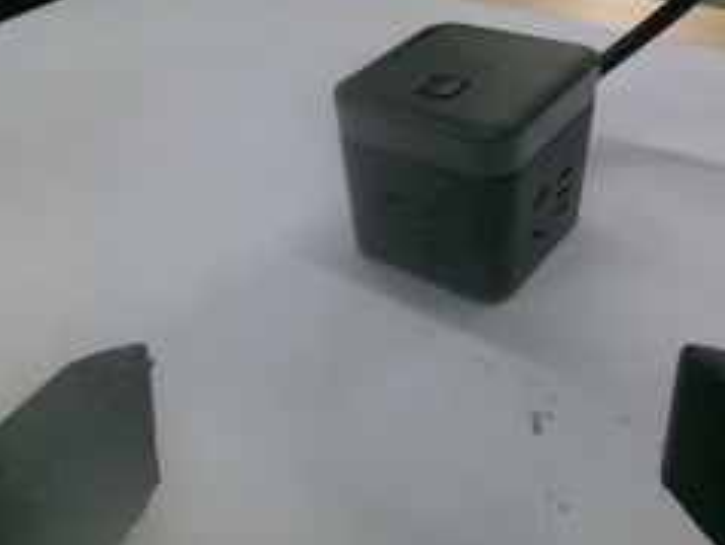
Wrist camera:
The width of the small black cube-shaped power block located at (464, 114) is 74 millimeters.
